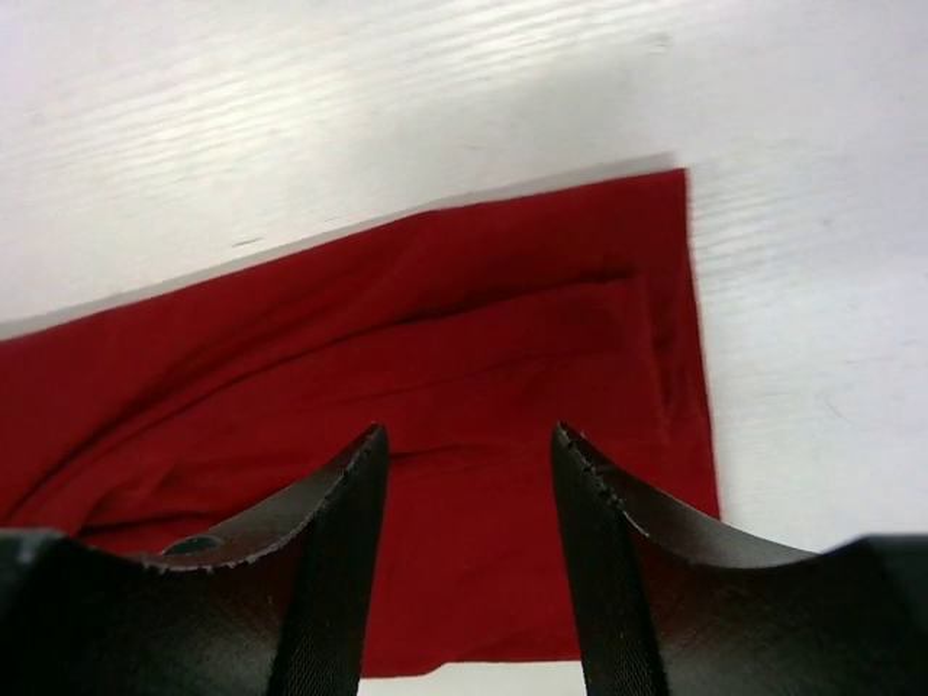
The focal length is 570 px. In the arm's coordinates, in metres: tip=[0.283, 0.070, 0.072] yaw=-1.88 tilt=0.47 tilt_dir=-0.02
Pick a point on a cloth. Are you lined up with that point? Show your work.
Cloth: pixel (471, 326)
Going straight down, the gripper lands at: (493, 348)
Gap right in the image ≈ -0.008 m
Gap up in the image ≈ 0.007 m
Image right, in the arm's axes = (cos(yaw), sin(yaw)) = (cos(-1.88), sin(-1.88)) = (-0.304, -0.953)
Image up, in the arm's axes = (-sin(yaw), cos(yaw)) = (0.953, -0.304)
Move = gap right * image right + gap up * image up = -0.008 * (-0.304, -0.953) + 0.007 * (0.953, -0.304) = (0.009, 0.005) m
Goal = tip + move = (0.283, 0.070) + (0.009, 0.005) = (0.292, 0.075) m
Distance to move = sqrt(0.009^2 + 0.005^2) = 0.010 m
Lined up (within 0.02 m)? 0.010 < 0.02, so yes
